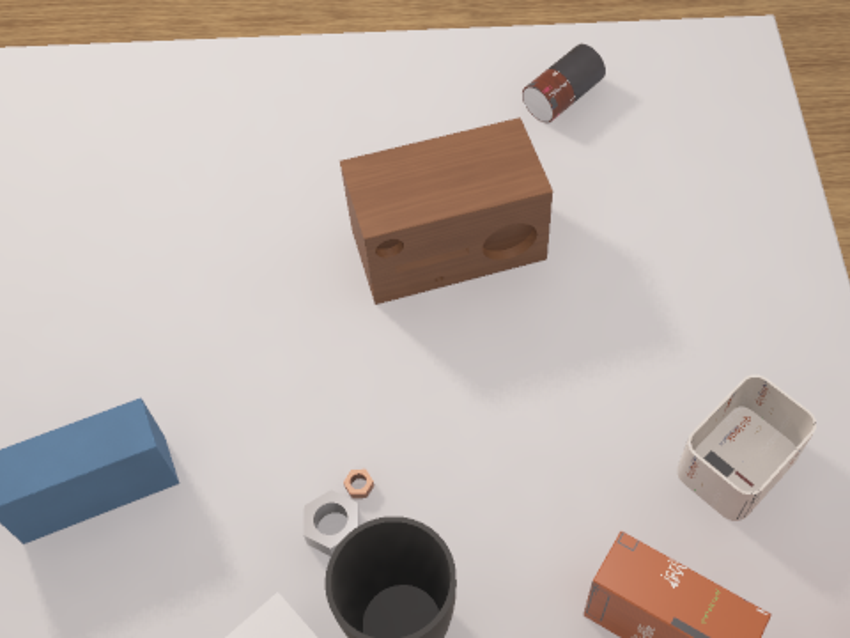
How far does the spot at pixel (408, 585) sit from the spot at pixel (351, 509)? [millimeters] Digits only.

56

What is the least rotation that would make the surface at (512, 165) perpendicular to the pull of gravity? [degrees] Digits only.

0

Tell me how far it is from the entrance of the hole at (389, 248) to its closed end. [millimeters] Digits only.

7

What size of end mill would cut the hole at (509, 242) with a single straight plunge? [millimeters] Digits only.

39

